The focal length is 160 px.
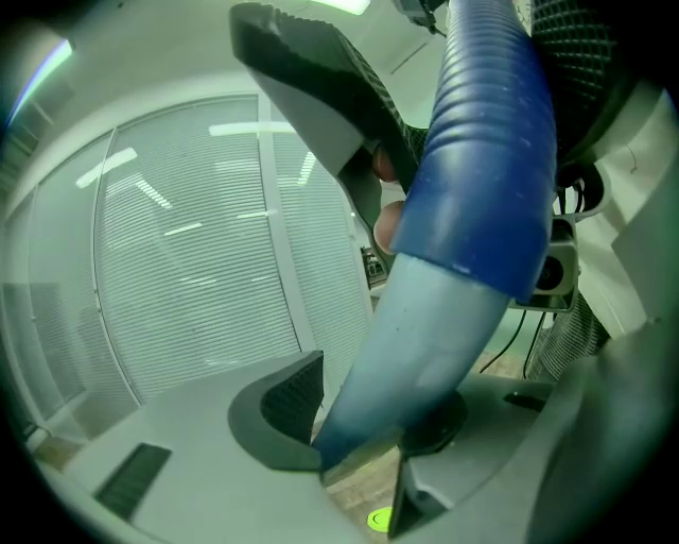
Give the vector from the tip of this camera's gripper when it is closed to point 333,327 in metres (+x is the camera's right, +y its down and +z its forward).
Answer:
(-0.075, 0.320, 0.913)

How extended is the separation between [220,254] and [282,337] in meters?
0.593

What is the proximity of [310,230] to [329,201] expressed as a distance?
0.253m

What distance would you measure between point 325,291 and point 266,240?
0.470 m

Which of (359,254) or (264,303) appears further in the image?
(359,254)

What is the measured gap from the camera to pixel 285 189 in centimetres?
91.0

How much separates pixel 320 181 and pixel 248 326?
103.3cm

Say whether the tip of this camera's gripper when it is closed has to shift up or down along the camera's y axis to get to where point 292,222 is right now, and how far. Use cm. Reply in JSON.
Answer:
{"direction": "up", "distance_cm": 35.2}

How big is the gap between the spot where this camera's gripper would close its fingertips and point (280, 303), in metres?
0.870

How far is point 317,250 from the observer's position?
3.260ft

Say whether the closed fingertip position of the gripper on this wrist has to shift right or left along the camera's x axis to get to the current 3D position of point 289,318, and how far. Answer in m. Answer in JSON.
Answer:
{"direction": "left", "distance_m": 0.332}

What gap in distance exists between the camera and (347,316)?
3.511 ft

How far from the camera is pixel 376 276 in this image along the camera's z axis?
4.717m

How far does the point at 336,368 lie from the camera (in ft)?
3.352

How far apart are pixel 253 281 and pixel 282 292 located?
0.594 ft

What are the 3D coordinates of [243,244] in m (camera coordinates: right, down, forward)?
(-0.561, -0.149, 0.804)

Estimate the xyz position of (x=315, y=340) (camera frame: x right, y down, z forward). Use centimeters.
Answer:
(-18.0, 44.2, 96.7)

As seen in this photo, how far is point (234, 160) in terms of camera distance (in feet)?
2.507

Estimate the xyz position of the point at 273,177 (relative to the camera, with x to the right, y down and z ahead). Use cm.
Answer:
(-44.1, -58.6, 86.9)

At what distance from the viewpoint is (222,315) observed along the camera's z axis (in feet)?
2.427

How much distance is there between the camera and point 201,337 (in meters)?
0.677

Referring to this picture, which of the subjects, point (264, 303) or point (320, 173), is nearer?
point (264, 303)

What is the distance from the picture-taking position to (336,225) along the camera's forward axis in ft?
3.462

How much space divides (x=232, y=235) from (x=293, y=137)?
0.815 metres

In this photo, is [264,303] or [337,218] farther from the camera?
[337,218]
